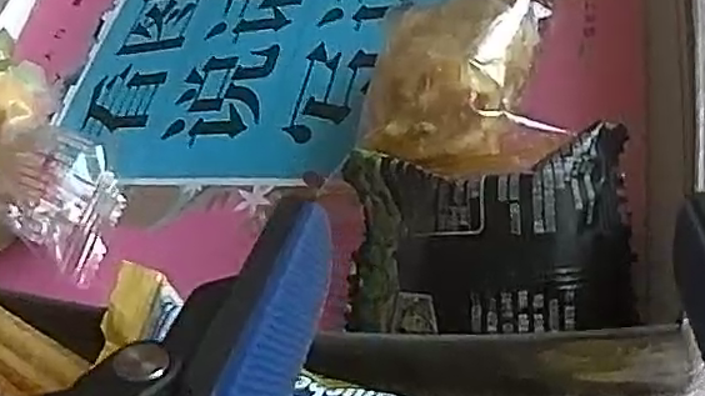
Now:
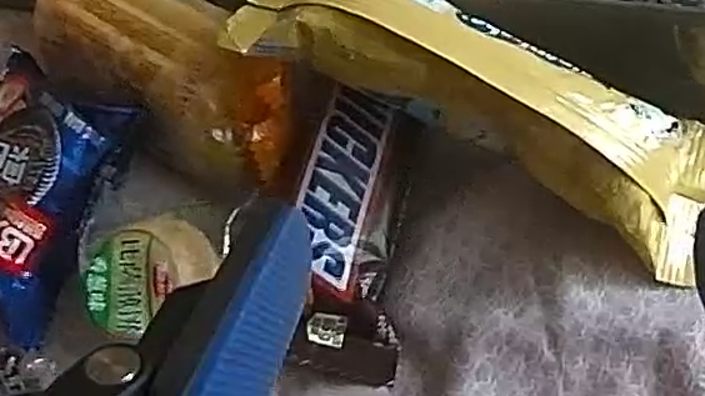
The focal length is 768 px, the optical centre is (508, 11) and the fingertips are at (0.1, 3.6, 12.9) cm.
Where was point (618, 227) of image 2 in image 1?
out of view
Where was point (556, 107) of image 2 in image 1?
out of view
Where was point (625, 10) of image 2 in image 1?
[459, 345]
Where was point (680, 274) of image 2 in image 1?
out of view
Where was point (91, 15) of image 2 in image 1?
out of view
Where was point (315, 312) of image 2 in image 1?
out of view
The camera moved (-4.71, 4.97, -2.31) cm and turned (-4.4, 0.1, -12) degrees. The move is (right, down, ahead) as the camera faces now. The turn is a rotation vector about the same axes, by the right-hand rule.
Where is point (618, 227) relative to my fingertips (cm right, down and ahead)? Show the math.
Same point in image 1: out of view, so can't triangulate
Estimated depth: about 15.6 cm
Right of the camera: about 2.3 cm
Down from the camera: about 4.6 cm
Offset = (right, down, depth) - fingertips = (2.3, 4.6, 15.6) - (0.1, 3.6, 12.9) = (2.2, 1.0, 2.7) cm
If I closed now, would that point be between the fingertips? no
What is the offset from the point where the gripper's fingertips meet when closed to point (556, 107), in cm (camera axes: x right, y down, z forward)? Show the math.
Same point in image 1: out of view, so can't triangulate
Estimated depth: about 15.1 cm
Right of the camera = (x - centre x) * depth / focal length = (556 - 508) * 15.1 / 768 = 0.9 cm
Down from the camera = (y - centre y) * depth / focal length = (107 - 11) * 15.1 / 768 = 1.9 cm
Offset = (right, down, depth) - fingertips = (0.9, 1.9, 15.1) - (0.1, 3.6, 12.9) = (0.8, -1.7, 2.2) cm
If I closed now, would that point be between the fingertips? no
